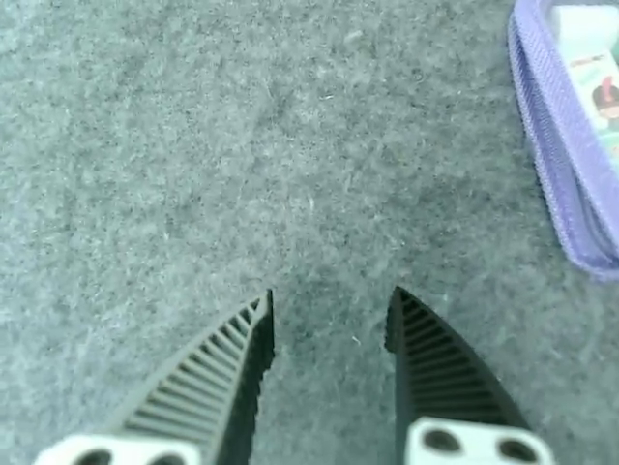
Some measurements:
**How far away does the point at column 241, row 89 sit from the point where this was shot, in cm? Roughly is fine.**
approx. 18 centimetres

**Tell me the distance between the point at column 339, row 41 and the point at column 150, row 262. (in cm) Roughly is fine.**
approx. 12 centimetres

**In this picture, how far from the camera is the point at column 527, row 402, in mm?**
approx. 142 millimetres

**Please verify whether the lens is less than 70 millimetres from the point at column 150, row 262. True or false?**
false

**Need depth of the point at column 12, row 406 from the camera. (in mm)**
approx. 145 millimetres

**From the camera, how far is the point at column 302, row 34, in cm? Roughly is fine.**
approx. 18 centimetres

